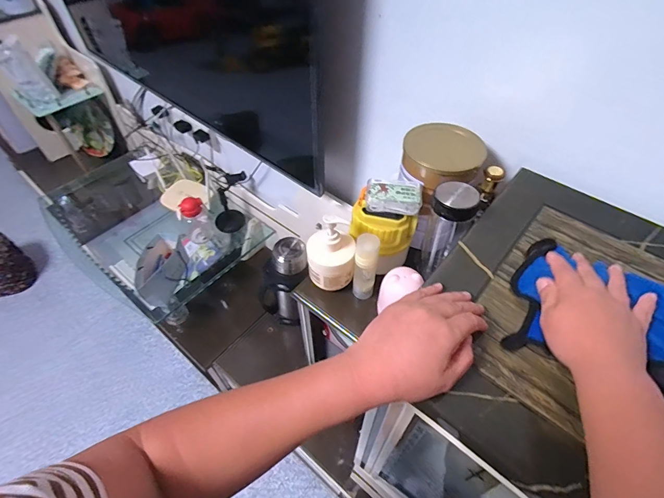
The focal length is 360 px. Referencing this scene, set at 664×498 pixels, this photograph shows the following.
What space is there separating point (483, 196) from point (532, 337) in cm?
27.2

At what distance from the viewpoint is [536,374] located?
15.01 inches

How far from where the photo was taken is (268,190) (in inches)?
51.62

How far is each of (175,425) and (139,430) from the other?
33mm

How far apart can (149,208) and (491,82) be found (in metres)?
1.489

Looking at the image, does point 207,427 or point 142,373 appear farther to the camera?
point 142,373

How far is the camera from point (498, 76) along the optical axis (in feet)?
2.243

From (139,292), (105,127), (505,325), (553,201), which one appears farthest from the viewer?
(105,127)

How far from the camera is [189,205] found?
1202 mm

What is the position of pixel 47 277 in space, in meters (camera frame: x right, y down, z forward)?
(-1.386, 0.138, 1.755)

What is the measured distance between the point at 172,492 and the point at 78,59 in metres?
1.810

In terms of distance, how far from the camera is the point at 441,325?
34.8cm

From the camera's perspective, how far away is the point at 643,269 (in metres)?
0.468

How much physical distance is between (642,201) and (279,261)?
879 millimetres

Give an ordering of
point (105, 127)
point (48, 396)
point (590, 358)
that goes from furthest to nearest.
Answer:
point (105, 127)
point (48, 396)
point (590, 358)

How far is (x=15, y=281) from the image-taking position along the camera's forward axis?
1656mm

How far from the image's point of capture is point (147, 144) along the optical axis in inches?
60.68

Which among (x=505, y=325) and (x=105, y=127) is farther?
(x=105, y=127)

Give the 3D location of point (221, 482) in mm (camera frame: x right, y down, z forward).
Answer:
(-101, 214, 330)

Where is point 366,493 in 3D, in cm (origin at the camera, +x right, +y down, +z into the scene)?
(8.9, 62.4, 92.2)

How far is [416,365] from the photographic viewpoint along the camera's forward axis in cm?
33.8

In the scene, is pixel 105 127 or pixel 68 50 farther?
pixel 105 127

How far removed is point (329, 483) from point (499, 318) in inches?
45.30
